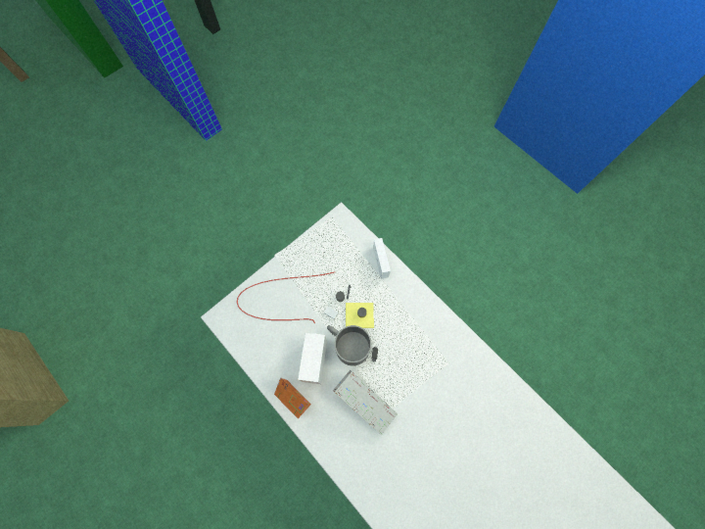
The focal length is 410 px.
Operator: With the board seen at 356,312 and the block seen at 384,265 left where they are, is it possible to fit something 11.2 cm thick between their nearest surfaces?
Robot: No
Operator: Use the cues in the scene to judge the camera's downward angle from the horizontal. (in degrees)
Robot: 71 deg
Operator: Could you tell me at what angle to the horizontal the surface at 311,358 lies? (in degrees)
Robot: 0 deg
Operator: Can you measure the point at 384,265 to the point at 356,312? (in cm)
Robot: 14.3 cm
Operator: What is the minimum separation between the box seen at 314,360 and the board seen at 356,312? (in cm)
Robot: 5.9 cm
